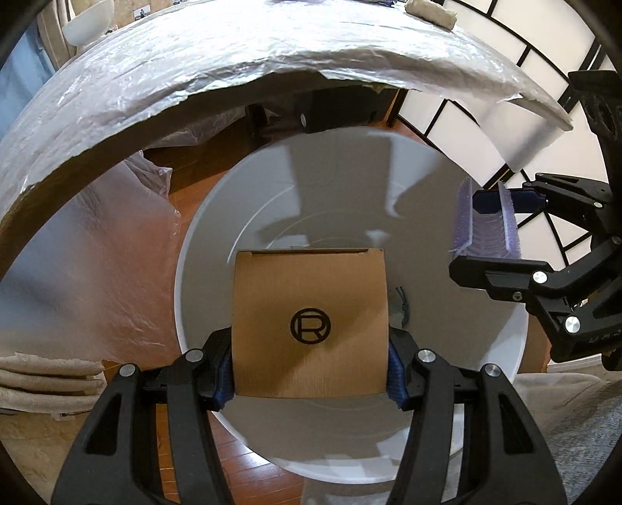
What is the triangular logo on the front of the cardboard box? The logo is not triangular; it is a black circle with a letter R inside.
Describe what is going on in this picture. A black gripper holds a small brown cardboard box above a large round white container on a reddish wood floor. A second black gripper on the right holds a clear, purplish plastic item. A table wrapped in shiny plastic curves across the top of the view.
Can you estimate how far the white round bin seen at 218,240 is from the spot at pixel 450,308, in inches? 8.7
Guess how far the brown cardboard box seen at 310,325 is from the lens. In inches, please. 3.4
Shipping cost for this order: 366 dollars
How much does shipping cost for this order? 366 dollars
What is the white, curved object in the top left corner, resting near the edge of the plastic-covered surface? It looks like a white bowl.
